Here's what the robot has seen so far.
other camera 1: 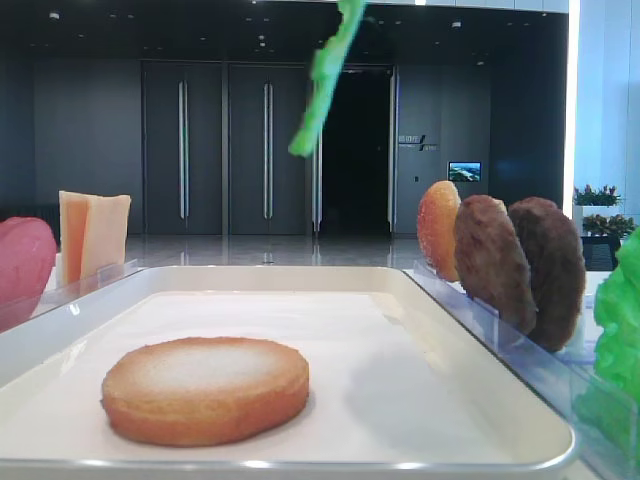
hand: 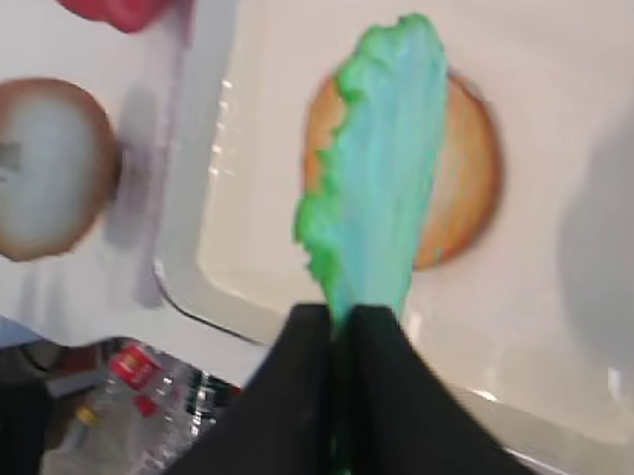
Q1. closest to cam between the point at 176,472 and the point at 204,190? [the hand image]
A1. point at 176,472

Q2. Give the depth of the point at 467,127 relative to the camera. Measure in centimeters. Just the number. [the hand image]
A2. 31.4

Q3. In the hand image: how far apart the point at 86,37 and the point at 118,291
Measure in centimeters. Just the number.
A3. 15.5

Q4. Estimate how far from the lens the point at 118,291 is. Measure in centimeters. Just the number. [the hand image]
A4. 45.1

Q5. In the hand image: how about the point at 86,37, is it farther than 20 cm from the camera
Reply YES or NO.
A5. YES

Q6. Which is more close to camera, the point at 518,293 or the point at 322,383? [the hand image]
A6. point at 322,383

